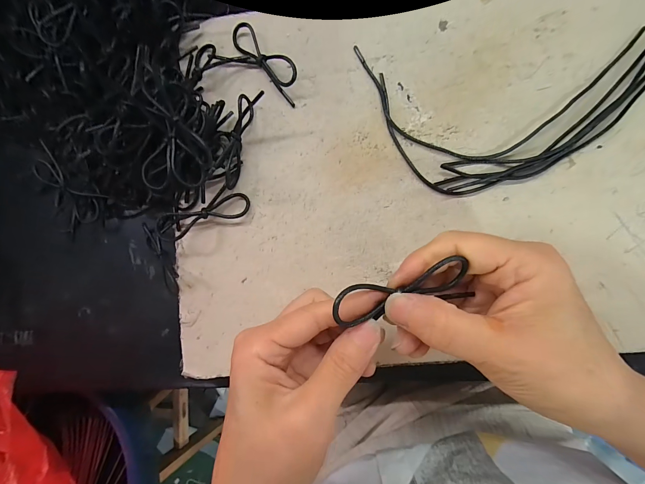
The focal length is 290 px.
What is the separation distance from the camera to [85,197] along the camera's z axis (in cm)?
26.1

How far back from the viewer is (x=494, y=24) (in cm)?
22.3

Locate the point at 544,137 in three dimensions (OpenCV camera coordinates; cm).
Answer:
(16.3, -7.7, 21.2)

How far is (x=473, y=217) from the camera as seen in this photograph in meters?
0.216

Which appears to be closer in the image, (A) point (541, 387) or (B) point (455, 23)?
(A) point (541, 387)

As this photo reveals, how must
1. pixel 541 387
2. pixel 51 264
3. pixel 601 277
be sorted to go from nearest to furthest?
pixel 541 387 < pixel 601 277 < pixel 51 264

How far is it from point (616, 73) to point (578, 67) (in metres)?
0.025

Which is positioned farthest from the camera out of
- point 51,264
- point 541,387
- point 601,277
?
point 51,264

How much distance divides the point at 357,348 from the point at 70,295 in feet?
0.942

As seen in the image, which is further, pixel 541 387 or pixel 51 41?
pixel 51 41

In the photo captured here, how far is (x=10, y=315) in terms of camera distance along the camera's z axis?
27.5cm

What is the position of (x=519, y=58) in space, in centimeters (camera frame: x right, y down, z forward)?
(14.9, -13.9, 21.9)

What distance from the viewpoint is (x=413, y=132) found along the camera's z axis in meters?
0.224

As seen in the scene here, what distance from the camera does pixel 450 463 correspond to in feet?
0.710

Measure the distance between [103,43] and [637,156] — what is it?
40.2 cm

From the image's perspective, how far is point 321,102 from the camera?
23.3 cm

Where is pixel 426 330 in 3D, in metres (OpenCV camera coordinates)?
(0.047, 0.040, 0.131)

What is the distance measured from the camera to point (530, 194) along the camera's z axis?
21.4 centimetres

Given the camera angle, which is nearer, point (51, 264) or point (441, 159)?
point (441, 159)

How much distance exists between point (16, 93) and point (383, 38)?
1.071 ft

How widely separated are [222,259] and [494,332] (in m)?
0.190

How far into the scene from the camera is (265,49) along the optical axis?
0.241 meters

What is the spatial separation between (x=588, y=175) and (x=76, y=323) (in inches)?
17.61
